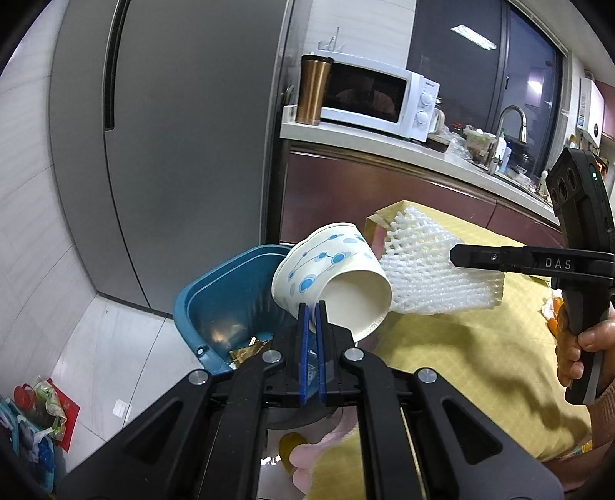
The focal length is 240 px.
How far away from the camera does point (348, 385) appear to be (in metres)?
0.066

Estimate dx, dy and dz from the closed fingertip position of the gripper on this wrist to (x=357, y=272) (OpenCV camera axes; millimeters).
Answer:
(27, -21, 1)

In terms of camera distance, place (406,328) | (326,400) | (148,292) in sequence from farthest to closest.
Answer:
(148,292), (406,328), (326,400)

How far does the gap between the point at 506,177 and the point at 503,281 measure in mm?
1429

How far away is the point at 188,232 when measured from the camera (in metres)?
0.624

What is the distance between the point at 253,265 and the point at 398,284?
0.724 ft

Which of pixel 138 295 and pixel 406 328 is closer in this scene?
pixel 406 328

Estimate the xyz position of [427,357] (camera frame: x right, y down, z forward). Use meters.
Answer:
(0.098, 0.092, 0.166)

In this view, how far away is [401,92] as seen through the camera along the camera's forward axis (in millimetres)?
622

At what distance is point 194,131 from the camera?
1.512 ft

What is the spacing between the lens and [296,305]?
0.137 metres

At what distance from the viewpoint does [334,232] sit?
0.164 meters

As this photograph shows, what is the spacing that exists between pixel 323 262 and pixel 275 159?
54.2cm

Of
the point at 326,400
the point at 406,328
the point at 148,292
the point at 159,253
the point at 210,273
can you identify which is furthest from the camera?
the point at 148,292

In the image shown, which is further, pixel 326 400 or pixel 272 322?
pixel 272 322

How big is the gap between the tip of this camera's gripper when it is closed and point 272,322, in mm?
306

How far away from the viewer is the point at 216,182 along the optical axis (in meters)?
0.539

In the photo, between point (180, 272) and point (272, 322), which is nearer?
point (272, 322)

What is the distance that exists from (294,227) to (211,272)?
46.4 centimetres

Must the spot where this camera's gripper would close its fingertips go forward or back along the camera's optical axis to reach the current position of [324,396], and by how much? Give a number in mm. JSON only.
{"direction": "back", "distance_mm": 66}

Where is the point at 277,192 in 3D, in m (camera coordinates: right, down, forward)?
(-0.095, -0.162, 0.675)

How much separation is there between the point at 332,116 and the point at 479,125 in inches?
42.84

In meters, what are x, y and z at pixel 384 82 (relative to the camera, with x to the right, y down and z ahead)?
(0.247, -0.547, 0.615)

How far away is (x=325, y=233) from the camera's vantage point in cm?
16.6

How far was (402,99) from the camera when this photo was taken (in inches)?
25.01

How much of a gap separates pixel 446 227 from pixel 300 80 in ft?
1.669

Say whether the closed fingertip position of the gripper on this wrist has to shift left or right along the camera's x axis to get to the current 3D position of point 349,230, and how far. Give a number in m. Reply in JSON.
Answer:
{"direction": "right", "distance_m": 0.029}
